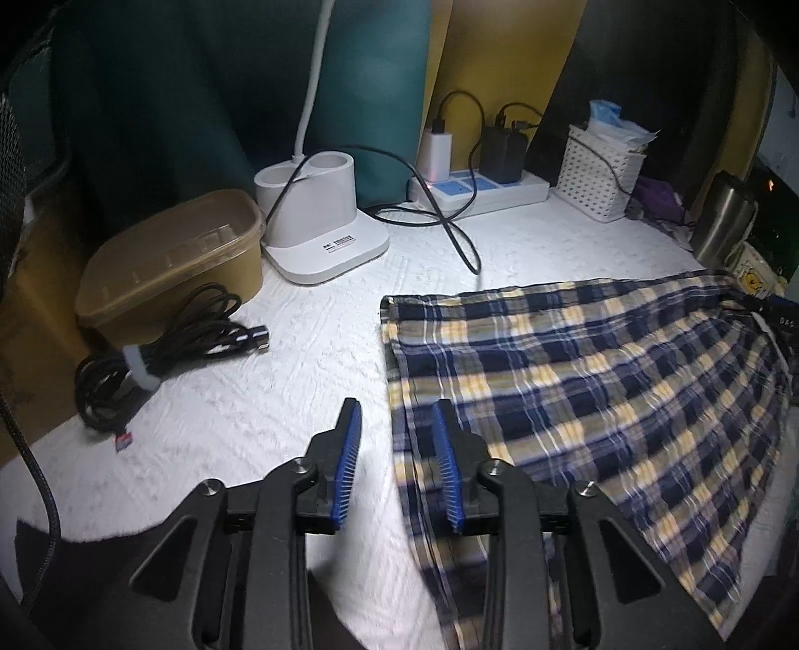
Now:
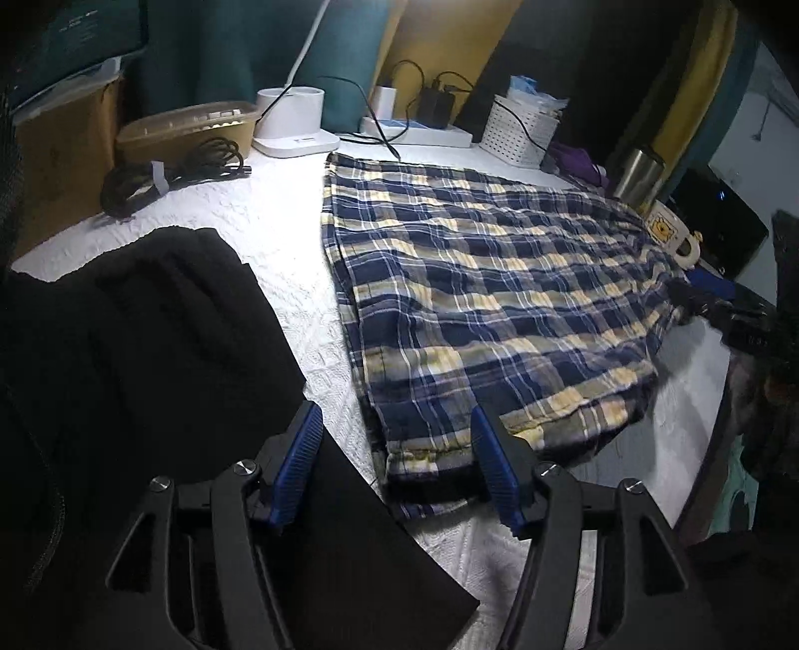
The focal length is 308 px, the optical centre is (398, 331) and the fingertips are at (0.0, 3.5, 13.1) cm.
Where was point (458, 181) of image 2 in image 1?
[569, 310]
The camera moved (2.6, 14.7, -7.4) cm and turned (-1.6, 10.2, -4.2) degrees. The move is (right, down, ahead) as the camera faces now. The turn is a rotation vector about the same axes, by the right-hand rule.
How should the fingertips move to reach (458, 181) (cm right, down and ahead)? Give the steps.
Same point in image 1: (569, 310)
Lens distortion: too large to triangulate
Depth by eye ≈ 29.7 cm
Right of the camera ≈ 6.5 cm
Down from the camera ≈ -16.0 cm
From the fingertips = (right, down, depth) - fingertips = (6.5, -16.0, 29.7) - (0.0, 3.5, 13.1) = (6.5, -19.5, 16.6) cm
If I closed now, would that point be between the fingertips? no
